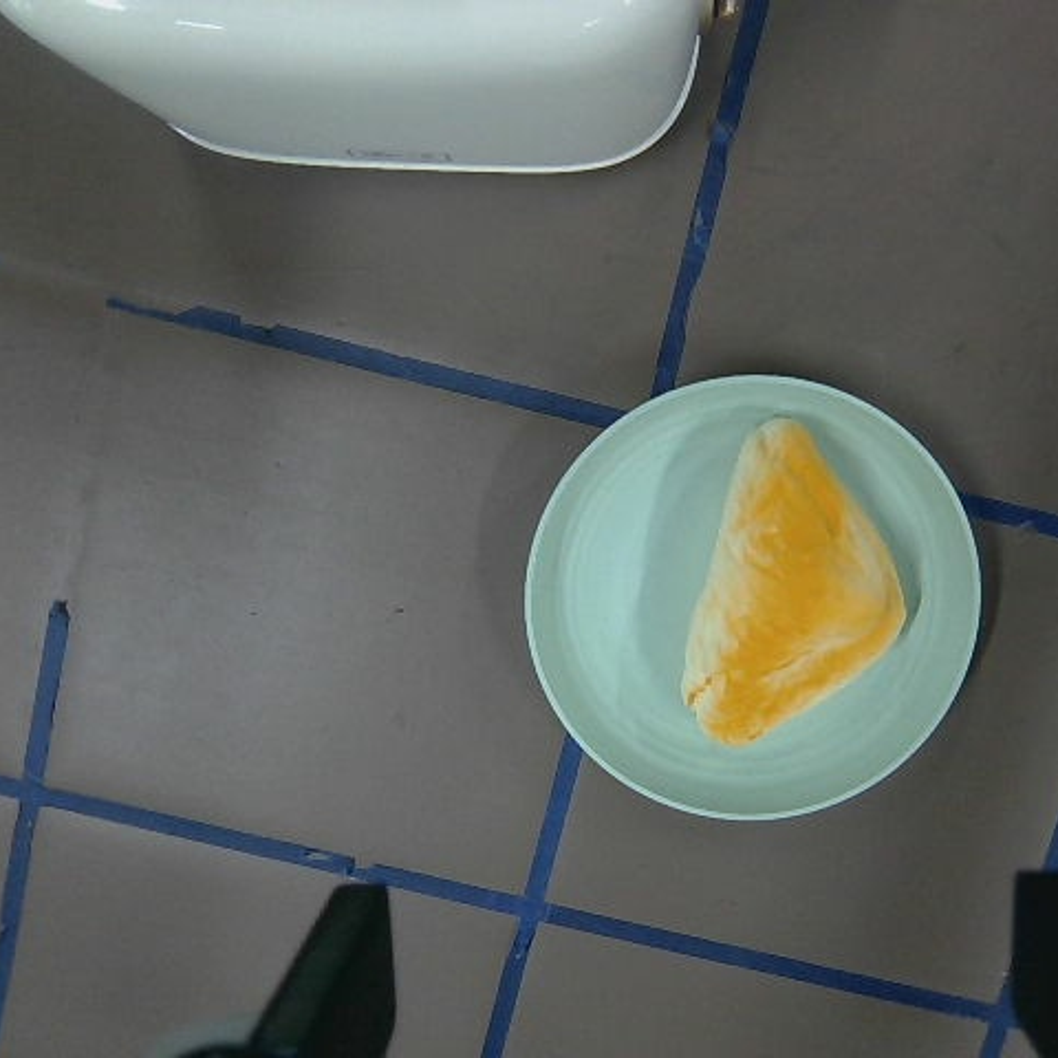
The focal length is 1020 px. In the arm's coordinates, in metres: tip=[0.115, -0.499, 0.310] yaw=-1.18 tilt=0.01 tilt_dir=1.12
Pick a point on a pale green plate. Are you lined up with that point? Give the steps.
Pale green plate: pixel (618, 596)
Going straight down, the gripper lands at: (655, 600)
Offset right in the picture ≈ -0.017 m
Offset up in the picture ≈ 0.004 m
Picture right, in the arm's axes = (cos(yaw), sin(yaw)) = (cos(-1.18), sin(-1.18)) = (0.381, -0.925)
Picture up, in the arm's axes = (-sin(yaw), cos(yaw)) = (0.925, 0.381)
Move = offset right × picture right + offset up × picture up = -0.017 × (0.381, -0.925) + 0.004 × (0.925, 0.381) = (-0.003, 0.017) m
Target = tip + move = (0.115, -0.499) + (-0.003, 0.017) = (0.112, -0.482) m
Distance to move = √((-0.003)² + 0.017²) = 0.017 m
Lined up (within 0.02 m)? 0.017 < 0.02, so yes
